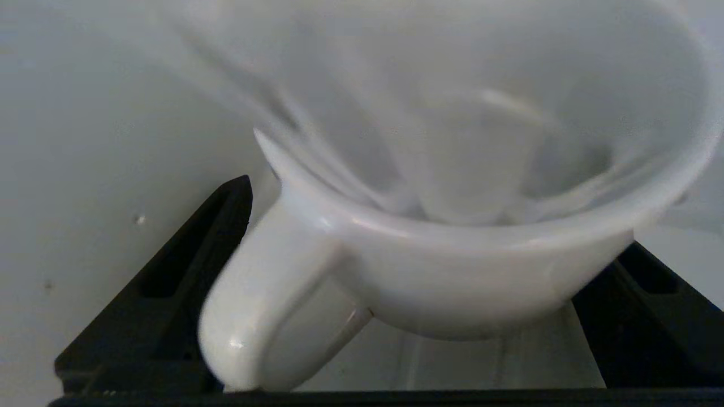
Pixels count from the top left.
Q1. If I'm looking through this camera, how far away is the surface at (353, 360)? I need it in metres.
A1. ~0.116 m.

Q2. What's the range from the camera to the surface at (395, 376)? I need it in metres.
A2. ~0.114 m.

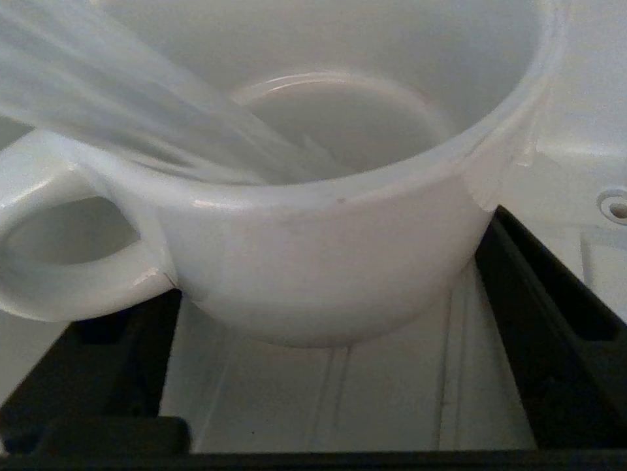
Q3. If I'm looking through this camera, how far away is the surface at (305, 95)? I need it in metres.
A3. ~0.144 m.

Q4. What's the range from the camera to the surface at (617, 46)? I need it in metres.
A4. ~0.123 m.

